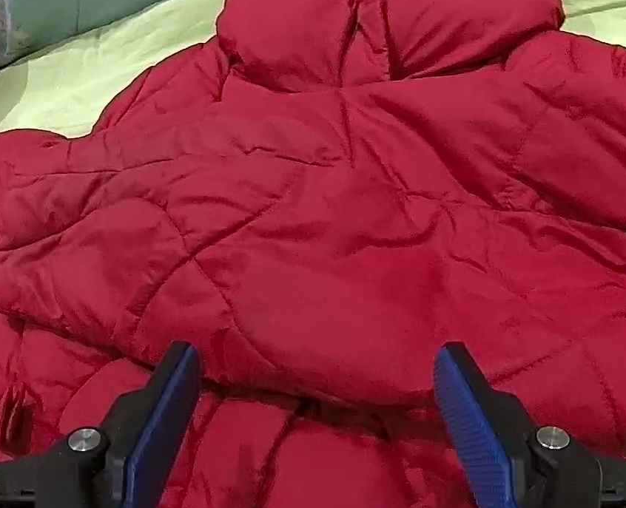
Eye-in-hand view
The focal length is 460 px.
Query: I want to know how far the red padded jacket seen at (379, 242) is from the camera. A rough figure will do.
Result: Approx. 18cm
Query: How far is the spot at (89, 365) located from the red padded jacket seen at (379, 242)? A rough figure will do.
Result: Approx. 17cm
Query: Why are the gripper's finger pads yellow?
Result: The gripper's finger pads are blue, not yellow.
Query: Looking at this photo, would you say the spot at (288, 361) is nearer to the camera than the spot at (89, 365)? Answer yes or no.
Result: Yes
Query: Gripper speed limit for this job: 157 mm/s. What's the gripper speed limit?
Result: 157 mm/s
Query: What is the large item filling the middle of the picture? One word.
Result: Jacket
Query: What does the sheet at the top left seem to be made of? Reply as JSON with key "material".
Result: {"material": "fabric"}
